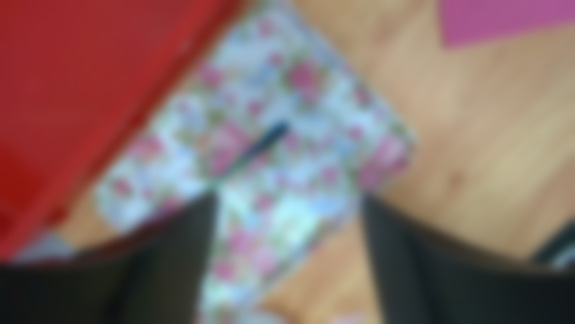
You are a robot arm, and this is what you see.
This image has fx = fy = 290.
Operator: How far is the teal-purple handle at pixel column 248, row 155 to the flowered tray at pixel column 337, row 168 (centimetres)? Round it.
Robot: 9
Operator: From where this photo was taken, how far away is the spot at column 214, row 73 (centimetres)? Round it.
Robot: 30
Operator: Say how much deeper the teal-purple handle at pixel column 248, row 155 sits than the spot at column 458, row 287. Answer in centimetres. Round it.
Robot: 24
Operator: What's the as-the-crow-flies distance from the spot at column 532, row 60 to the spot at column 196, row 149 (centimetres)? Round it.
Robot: 34
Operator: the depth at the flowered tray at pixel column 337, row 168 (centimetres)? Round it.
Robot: 30
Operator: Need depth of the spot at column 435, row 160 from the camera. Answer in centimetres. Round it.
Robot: 30
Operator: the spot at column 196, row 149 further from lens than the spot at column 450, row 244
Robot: yep
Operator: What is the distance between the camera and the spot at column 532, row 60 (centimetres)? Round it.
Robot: 28
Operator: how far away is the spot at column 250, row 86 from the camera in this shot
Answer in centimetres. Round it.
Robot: 30
